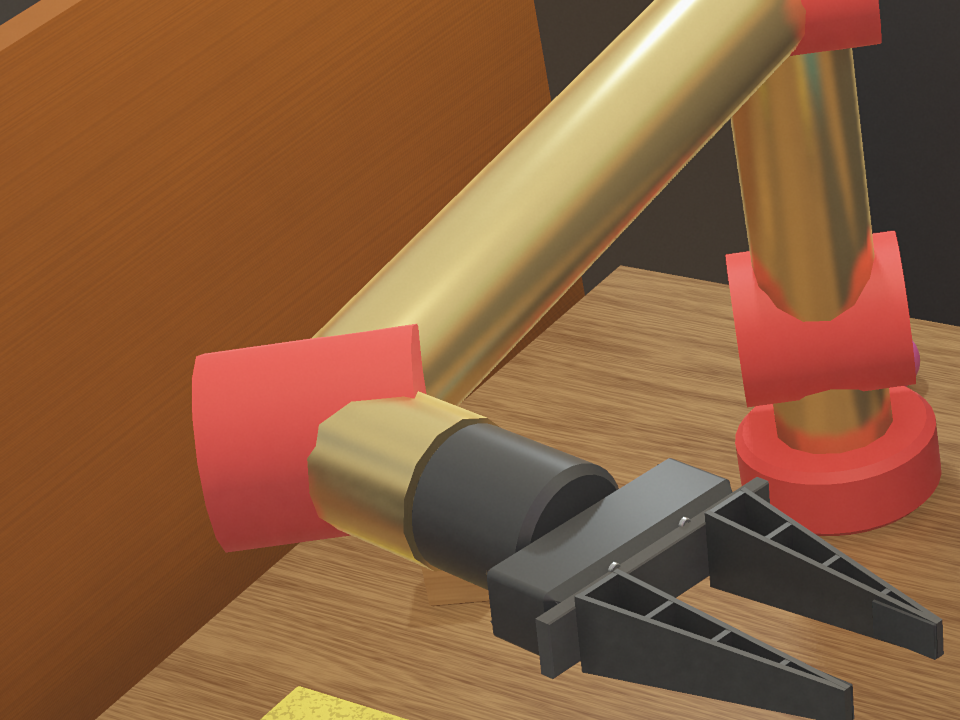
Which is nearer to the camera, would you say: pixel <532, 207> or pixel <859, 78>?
Looks like pixel <532, 207>.
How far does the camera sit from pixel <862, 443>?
Pixel <862, 443> sits about 1.46 m away.
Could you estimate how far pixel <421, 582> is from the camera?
1.48 m, roughly.
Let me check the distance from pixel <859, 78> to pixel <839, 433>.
Approximately 0.43 m.
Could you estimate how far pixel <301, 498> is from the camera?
The depth is 1.09 m.
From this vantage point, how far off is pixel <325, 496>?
1.09 m from the camera.
